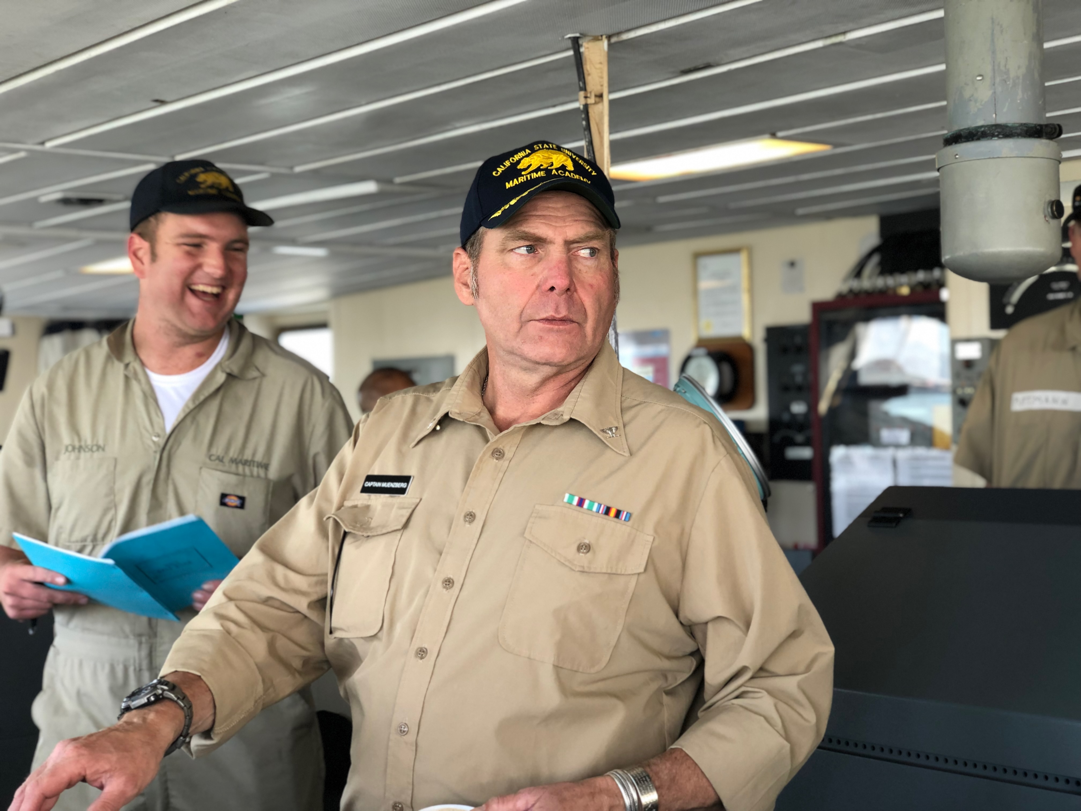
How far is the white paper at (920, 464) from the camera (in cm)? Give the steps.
Endpoints: (895, 466), (952, 466)
Physical size ~ 26.3 cm
Apparent size = 952 - 895 = 57 px
Focal length ~ 1120 px
Depth = focal length * physical size / apparent size = 1120 * 26.3 / 57 = 516.8 cm
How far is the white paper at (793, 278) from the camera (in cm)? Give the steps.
Endpoints: (792, 258), (792, 293)
Physical size ~ 18.5 cm
Apparent size = 293 - 258 = 35 px
Depth = focal length * physical size / apparent size = 1120 * 18.5 / 35 = 592.0 cm
